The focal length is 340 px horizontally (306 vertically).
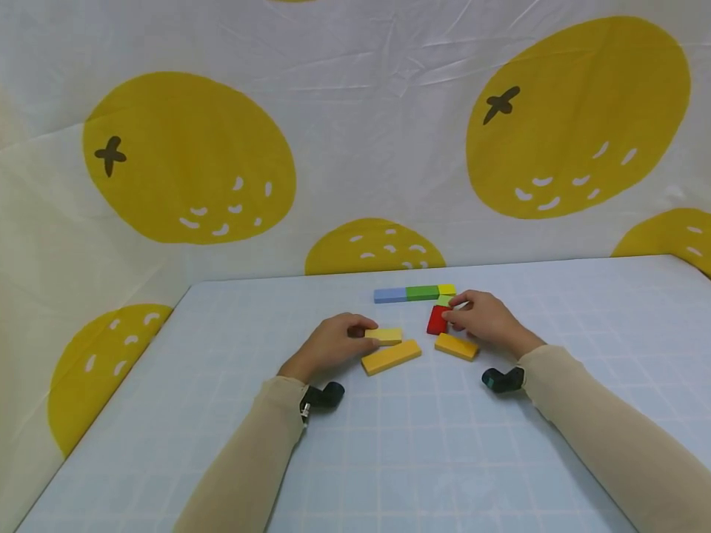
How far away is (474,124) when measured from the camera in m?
0.54

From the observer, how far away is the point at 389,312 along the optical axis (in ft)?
2.02

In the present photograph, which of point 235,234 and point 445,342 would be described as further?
point 235,234

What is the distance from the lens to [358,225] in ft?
2.23

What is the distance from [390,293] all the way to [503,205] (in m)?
0.28

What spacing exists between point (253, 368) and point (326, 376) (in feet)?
0.49

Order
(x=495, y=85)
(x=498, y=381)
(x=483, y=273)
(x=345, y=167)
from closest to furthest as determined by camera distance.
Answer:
(x=498, y=381), (x=495, y=85), (x=345, y=167), (x=483, y=273)

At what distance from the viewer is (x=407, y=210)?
2.115ft

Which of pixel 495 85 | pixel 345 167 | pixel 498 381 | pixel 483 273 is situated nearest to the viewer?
pixel 498 381

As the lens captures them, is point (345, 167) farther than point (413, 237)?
No

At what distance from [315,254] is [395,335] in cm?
27.6

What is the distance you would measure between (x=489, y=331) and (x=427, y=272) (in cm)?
24.4

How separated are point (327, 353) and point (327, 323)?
5.7 cm

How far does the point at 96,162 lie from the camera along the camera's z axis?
20.45 inches

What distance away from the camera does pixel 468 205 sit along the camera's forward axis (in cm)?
63.1

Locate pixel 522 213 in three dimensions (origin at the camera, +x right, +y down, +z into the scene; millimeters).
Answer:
(314, -111, 629)

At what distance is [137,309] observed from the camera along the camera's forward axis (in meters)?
0.60

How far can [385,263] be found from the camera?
0.73 meters

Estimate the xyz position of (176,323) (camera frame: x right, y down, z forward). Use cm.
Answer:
(-33.4, 12.0, 65.8)

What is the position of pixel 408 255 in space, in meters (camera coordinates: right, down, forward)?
(0.112, -0.026, 0.721)

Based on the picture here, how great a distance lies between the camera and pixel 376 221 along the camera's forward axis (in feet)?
2.20

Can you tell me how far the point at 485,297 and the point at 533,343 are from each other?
0.343 feet

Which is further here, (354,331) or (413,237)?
(413,237)
